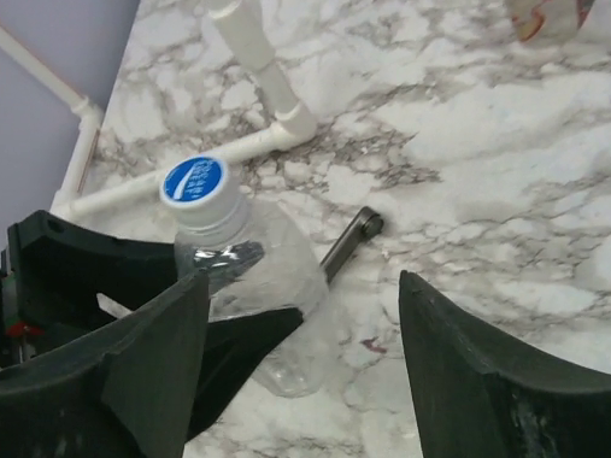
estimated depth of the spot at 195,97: 64.7 centimeters
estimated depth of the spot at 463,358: 8.3 centimeters
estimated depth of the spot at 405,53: 49.4 centimeters
